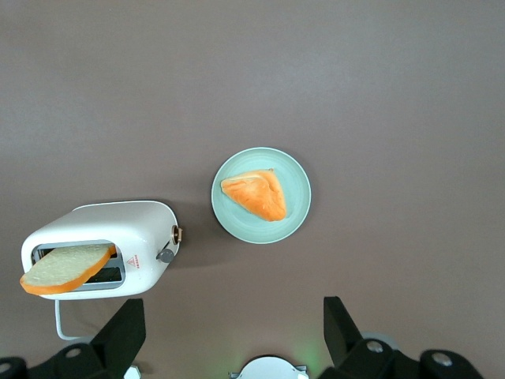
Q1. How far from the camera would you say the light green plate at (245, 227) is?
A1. 633 mm, roughly.

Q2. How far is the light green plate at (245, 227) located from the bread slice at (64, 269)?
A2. 325 mm

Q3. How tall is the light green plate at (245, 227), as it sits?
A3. I'd say 19 mm.

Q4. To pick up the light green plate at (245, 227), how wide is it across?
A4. About 199 mm, judging by the image.

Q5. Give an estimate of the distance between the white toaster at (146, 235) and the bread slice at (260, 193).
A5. That's roughly 219 mm.

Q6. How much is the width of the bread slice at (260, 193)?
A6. It measures about 92 mm.

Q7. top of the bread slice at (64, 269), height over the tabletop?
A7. Its top is 239 mm up.

